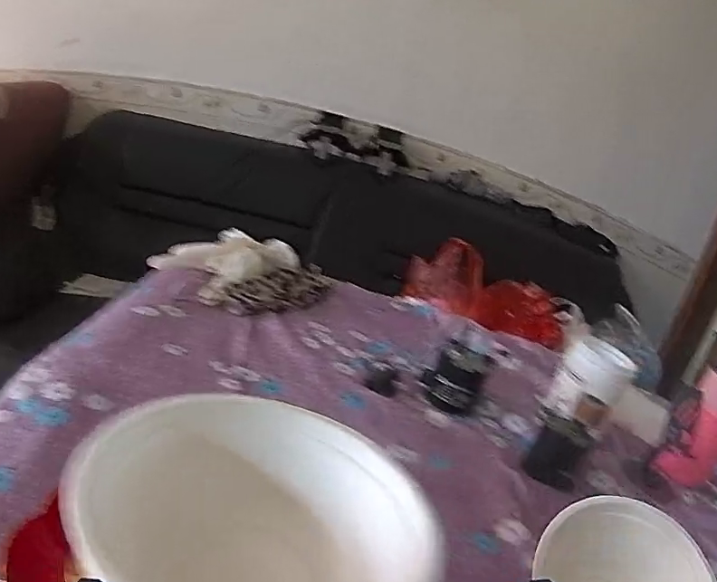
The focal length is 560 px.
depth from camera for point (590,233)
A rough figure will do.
181 cm
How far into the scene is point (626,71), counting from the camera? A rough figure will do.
172 cm
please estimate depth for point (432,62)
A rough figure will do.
174 cm
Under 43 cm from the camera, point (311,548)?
yes
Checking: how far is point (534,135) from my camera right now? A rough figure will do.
181 cm
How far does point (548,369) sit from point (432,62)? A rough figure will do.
131 cm
